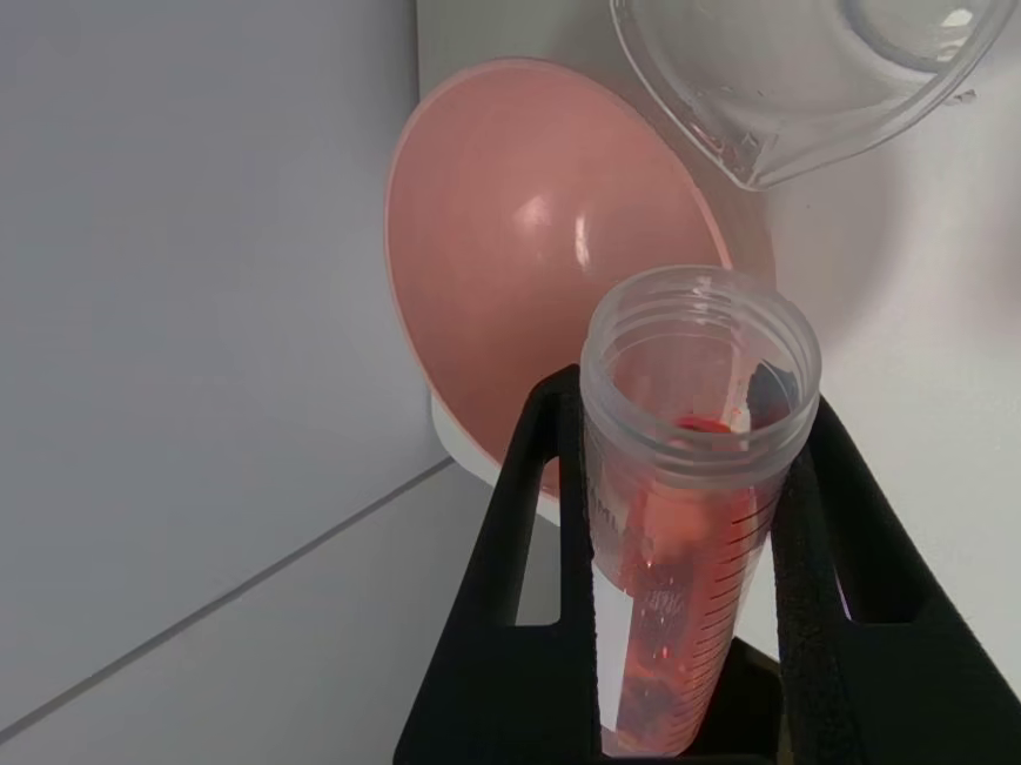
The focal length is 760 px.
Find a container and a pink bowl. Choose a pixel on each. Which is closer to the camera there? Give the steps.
Container: pixel (693, 497), depth ≈ 10.3 cm
Pink bowl: pixel (548, 203), depth ≈ 29.1 cm
Compare the depths: 10.3 < 29.1
Closer to the camera: container
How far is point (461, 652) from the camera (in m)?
0.076
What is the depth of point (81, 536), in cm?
29.6
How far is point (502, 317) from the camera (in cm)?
30.9
